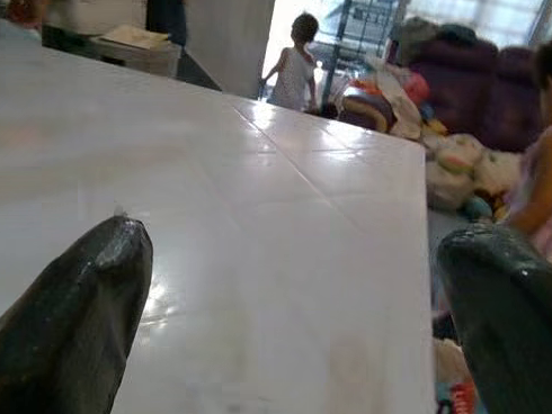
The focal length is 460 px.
**the depth at the spot at x=347, y=341 (centimeters)? No need to be exact. Answer in JSON.**
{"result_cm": 25}

**I'd like the distance from the camera to the spot at x=167, y=385. Measure in centimeters. No need to be exact. Answer in JSON.**
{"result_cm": 20}

**what depth is the bare tabletop located at x=237, y=243 at
Measure in centimeters. No need to be exact. Answer in JSON.**
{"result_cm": 33}

**From the camera's point of view, is the spot at x=161, y=154 or the spot at x=56, y=59 farther away? Answer in JSON.**
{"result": "spot at x=56, y=59"}

**How much distance separates the camera from the spot at x=325, y=359 (centimeters)? No need to be exact. Answer in JSON.**
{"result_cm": 24}

**What's the depth of the spot at x=56, y=315 in this frame (centimeters)? No need to be exact. Answer in JSON.**
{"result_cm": 6}

**how far away is the spot at x=206, y=235 from the camera in this shot
Measure in centimeters. No need to be exact. Answer in JSON.**
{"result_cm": 33}

